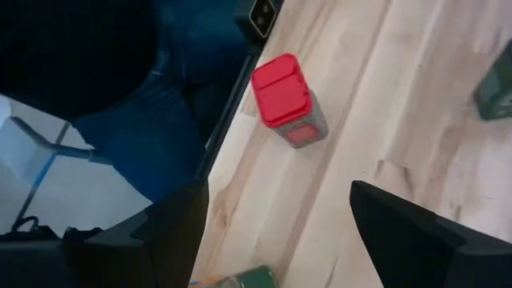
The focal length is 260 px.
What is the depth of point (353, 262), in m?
0.243
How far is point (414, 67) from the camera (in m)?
0.264
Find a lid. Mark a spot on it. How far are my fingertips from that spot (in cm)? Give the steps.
Where the fingertips would meet: at (282, 190), depth ≈ 10.9 cm
Lid: at (280, 86), depth ≈ 23.2 cm
Ahead = object depth − fingertip depth = 23.2 − 10.9 = 12.3 cm
Right of the fingertips ≈ 1.0 cm
Down from the fingertips ≈ -7.2 cm
Total distance = √(ahead² + right² + down²) = √(12.3² + 1.0² + (-7.2)²) = 14.3 cm
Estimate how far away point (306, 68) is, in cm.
31.8
